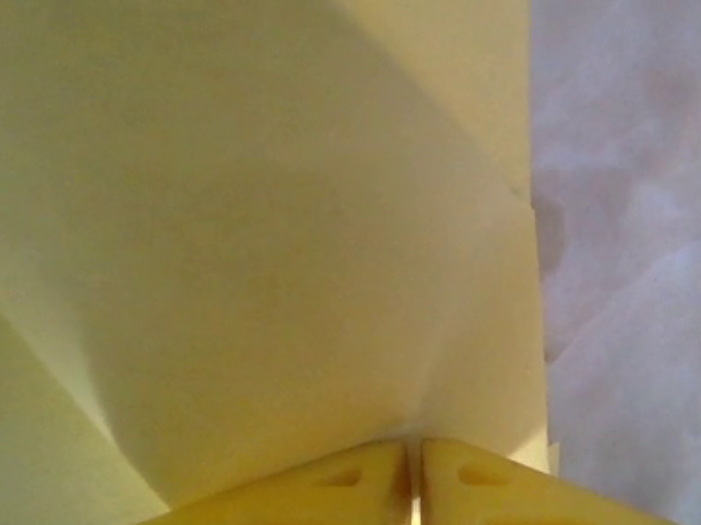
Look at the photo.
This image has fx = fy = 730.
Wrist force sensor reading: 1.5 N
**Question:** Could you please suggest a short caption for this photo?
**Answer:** Gripper tips over pale yellow sheets

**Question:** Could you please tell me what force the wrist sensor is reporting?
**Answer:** The wrist force sensor is reporting 1.5 N.

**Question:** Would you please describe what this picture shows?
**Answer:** Two yellow gripper fingers reach in from the bottom over pale yellow, paper-like sheets, with a mottled pale purplish-grey surface on the right.

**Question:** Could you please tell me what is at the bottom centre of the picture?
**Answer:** The tips of two gripper fingers

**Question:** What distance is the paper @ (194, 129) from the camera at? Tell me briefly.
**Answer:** 0.069 meters, roughly.

